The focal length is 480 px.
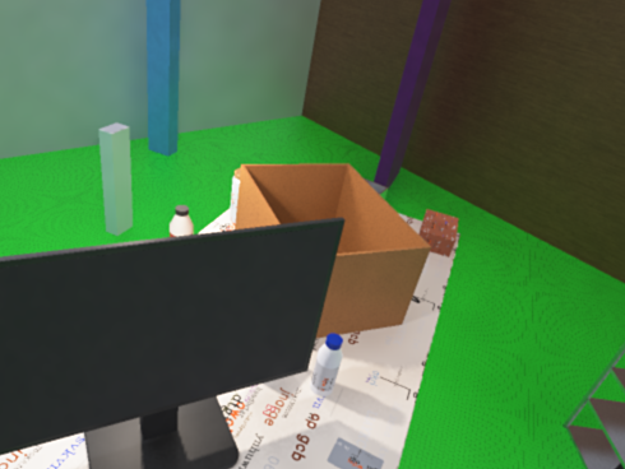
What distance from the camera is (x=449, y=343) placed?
2.140 m

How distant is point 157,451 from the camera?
0.744 meters

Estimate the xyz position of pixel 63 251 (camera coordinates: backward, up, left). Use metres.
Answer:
(-0.513, -0.019, 0.268)

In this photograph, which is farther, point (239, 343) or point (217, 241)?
point (239, 343)

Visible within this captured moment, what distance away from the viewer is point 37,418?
0.617 metres

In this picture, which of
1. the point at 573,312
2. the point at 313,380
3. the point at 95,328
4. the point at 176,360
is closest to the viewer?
the point at 95,328

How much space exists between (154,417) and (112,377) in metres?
0.137

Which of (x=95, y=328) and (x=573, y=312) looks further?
(x=573, y=312)

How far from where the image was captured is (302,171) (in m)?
1.264

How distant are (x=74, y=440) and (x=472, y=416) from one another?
149.3 cm

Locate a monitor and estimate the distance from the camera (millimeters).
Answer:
[120, 346], 616 millimeters

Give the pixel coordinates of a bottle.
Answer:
(327, 366)

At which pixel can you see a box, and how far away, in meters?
(439, 232), 1.419 meters

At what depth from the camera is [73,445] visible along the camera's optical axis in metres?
0.738

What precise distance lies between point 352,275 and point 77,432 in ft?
1.807

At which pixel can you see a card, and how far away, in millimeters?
(355, 461), 803 millimeters

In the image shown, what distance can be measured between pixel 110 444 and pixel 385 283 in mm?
595

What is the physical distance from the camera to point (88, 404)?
64.5 centimetres

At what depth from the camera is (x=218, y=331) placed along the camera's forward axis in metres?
0.686

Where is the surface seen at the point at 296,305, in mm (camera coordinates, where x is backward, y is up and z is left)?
(-733, -108, 24)

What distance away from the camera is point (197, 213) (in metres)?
2.687
